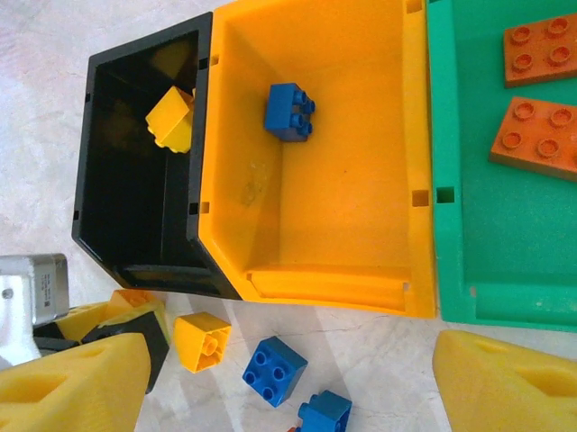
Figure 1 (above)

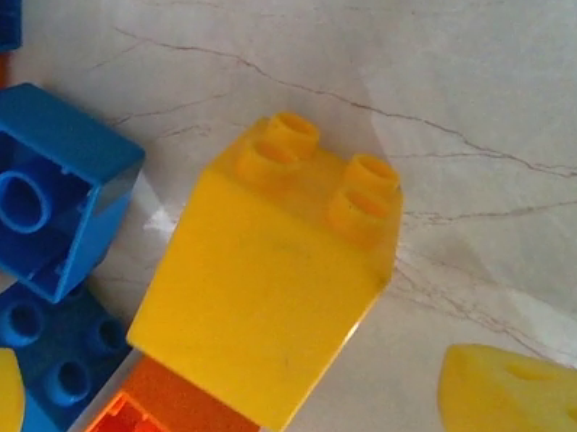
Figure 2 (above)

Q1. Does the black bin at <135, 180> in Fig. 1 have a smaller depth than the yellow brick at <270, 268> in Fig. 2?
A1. Nope

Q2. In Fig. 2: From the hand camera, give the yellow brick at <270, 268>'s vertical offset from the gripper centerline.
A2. Up: 2.0 cm

